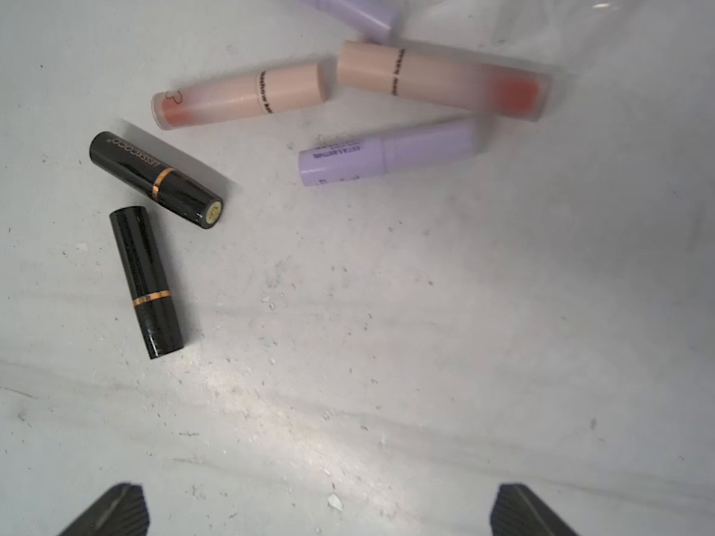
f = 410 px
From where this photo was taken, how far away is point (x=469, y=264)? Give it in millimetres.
200
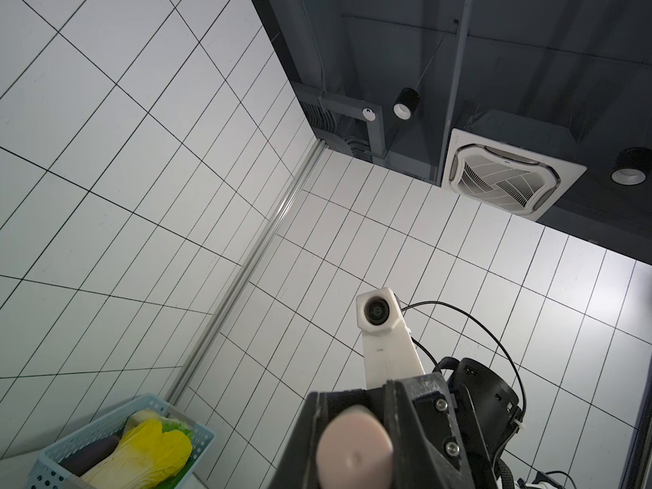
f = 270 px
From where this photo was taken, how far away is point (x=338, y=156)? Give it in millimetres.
927
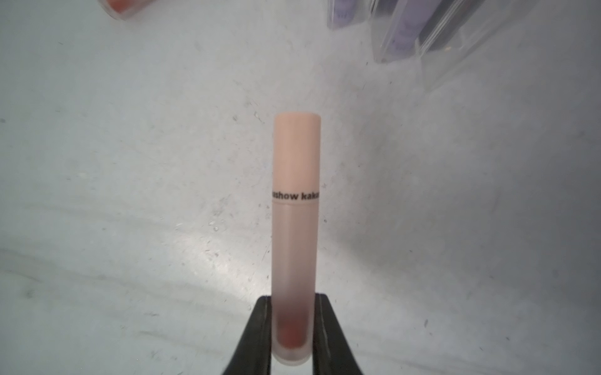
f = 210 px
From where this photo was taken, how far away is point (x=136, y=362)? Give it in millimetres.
176
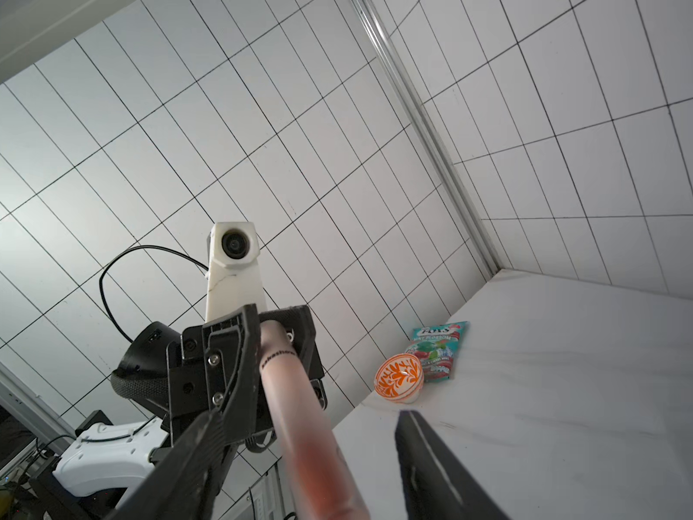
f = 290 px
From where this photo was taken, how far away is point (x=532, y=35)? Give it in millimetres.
488
